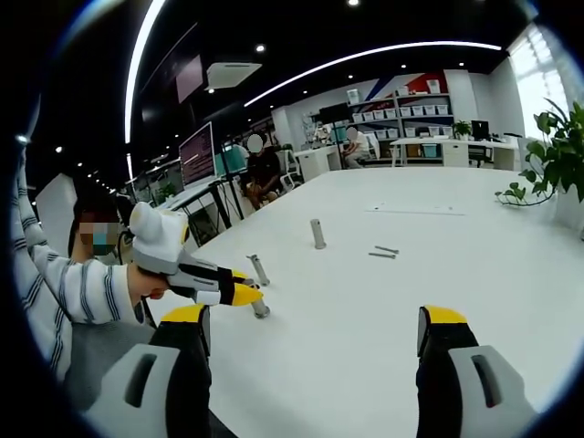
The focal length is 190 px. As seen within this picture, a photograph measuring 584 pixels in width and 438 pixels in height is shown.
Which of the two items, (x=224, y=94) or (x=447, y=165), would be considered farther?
(x=224, y=94)

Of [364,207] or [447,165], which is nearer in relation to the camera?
[364,207]

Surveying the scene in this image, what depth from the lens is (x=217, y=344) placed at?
0.228m

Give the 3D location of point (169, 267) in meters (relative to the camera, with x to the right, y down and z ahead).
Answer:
(-0.148, 0.049, 0.171)

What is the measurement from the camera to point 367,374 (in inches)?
6.05

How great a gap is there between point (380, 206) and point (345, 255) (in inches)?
9.83

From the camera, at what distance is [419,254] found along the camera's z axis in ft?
1.016

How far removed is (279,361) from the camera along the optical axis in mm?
193

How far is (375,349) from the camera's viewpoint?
18.1 centimetres

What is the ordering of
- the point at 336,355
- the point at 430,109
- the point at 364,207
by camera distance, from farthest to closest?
the point at 430,109 > the point at 364,207 > the point at 336,355

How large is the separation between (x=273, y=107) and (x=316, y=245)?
6.575 metres

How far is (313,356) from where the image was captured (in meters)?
0.194

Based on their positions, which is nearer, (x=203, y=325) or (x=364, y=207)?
(x=203, y=325)

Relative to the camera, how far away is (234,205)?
2.149 meters

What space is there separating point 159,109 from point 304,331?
4.440 meters

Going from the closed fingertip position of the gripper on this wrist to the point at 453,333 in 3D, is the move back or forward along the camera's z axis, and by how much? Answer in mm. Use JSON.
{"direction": "back", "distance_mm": 44}

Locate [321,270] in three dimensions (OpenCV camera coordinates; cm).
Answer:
(3.1, 8.6, 34.7)

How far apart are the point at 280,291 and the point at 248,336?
10.1cm

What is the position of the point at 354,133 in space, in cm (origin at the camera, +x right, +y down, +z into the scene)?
(112.2, -202.3, 394.0)

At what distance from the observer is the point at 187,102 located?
516 millimetres

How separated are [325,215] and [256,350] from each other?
42.9 centimetres

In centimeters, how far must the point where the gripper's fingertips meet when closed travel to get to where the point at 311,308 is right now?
15.8

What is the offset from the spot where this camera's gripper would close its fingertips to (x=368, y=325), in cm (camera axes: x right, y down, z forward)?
(7.8, 7.0, 9.1)

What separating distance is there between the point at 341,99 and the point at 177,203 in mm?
5754

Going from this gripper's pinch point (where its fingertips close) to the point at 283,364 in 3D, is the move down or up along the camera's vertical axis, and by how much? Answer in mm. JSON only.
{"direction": "down", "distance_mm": 110}

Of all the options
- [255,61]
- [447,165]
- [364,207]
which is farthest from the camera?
[255,61]

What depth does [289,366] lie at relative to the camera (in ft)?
0.608
